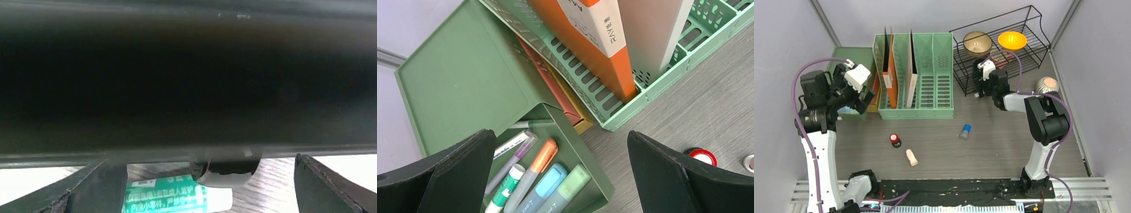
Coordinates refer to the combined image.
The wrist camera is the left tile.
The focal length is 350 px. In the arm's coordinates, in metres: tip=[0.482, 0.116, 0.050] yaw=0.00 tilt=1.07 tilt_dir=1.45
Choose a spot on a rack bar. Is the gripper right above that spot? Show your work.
Rack bar: pixel (214, 78)
Spot straight below the gripper: (209, 164)
Error right in the picture ≈ -0.015 m
Error up in the picture ≈ 0.013 m
Picture right, in the arm's axes = (cos(yaw), sin(yaw)) = (cos(0.00), sin(0.00)) = (1.000, 0.000)
Picture up, in the arm's axes = (-sin(yaw), cos(yaw)) = (0.000, 1.000)
Move = error right × picture right + error up × picture up = -0.015 × (1.000, 0.000) + 0.013 × (0.000, 1.000) = (-0.015, 0.013) m
New position = tip + move = (0.482, 0.116) + (-0.015, 0.013) = (0.467, 0.129) m
Length of the move = √((-0.015)² + 0.013²) = 0.01985 m
Lined up (within 0.02 m)? 0.01985 < 0.02, so yes
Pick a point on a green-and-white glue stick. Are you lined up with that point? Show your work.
Green-and-white glue stick: pixel (166, 199)
Spot straight below the gripper: (209, 164)
Error right in the picture ≈ -0.017 m
Error up in the picture ≈ -0.015 m
Picture right, in the arm's axes = (cos(yaw), sin(yaw)) = (cos(0.00), sin(0.00)) = (1.000, 0.000)
Picture up, in the arm's axes = (-sin(yaw), cos(yaw)) = (0.000, 1.000)
Move = error right × picture right + error up × picture up = -0.017 × (1.000, 0.000) + (-0.015) × (0.000, 1.000) = (-0.017, -0.015) m
New position = tip + move = (0.482, 0.116) + (-0.017, -0.015) = (0.465, 0.101) m
Length of the move = √((-0.017)² + (-0.015)²) = 0.023 m
Lined up (within 0.02 m)? 0.023 ≥ 0.02, so no
